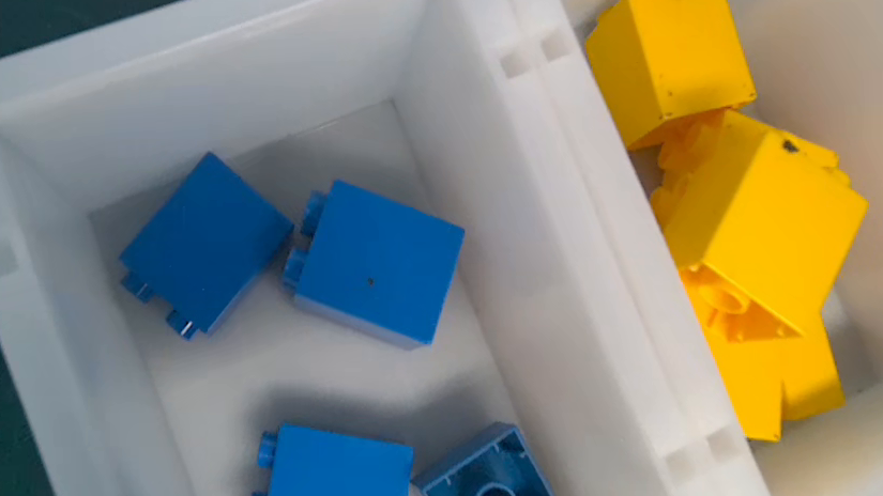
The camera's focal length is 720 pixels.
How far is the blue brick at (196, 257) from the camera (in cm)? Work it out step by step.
Physical size: about 3.7 cm
Edges: (162, 298), (253, 191)
Apparent size = sqrt((253 - 162)^2 + (298 - 191)^2) = 140 px
Distance from the camera = focal length * physical size / apparent size = 720 * 3.7 / 140 = 19.0 cm
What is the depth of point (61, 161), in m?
0.17
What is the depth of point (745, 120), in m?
0.20
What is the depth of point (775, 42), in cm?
24.0
